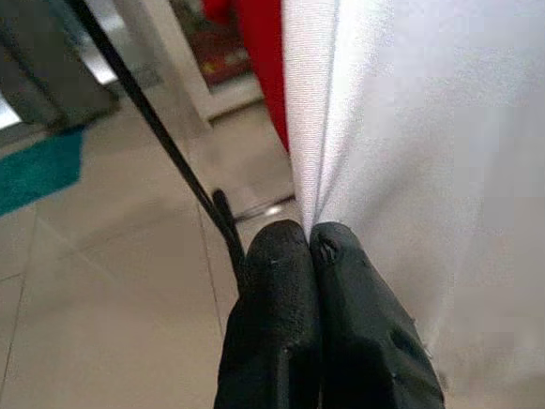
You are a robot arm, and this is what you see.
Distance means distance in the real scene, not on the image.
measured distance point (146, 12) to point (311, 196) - 1.03 metres
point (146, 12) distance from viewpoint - 0.94 metres
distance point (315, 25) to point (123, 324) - 0.92 metres
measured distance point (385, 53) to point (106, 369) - 0.93 metres
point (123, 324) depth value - 0.88 metres
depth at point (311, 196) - 0.09 metres
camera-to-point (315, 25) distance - 0.08 metres
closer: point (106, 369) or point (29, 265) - Point (106, 369)
